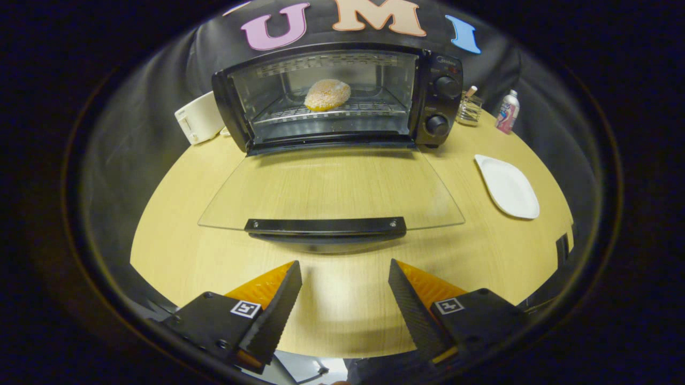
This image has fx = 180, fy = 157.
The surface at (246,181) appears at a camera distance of 231 millimetres.
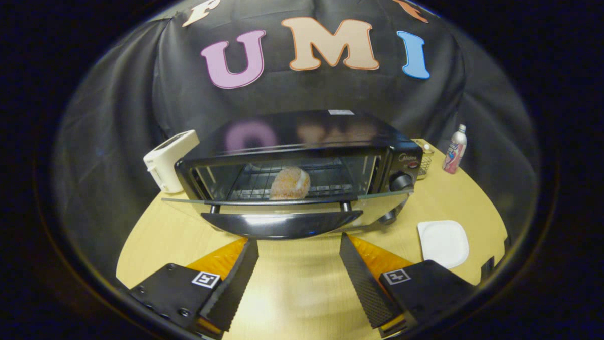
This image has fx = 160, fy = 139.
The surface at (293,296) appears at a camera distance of 168 millimetres.
